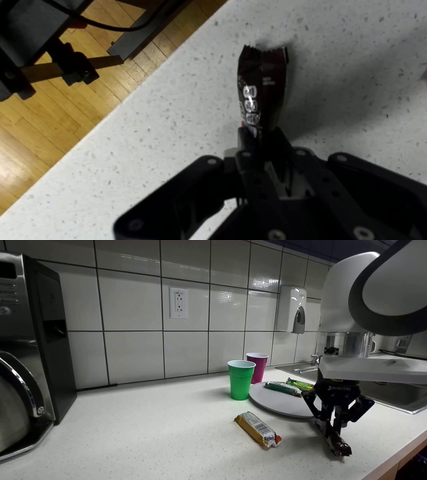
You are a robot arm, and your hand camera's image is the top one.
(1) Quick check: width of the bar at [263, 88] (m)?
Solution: 0.027 meters.
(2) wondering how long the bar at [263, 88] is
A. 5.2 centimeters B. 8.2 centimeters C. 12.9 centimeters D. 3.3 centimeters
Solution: A. 5.2 centimeters
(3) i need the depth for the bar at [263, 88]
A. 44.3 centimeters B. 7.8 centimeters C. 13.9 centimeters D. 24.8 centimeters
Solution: C. 13.9 centimeters
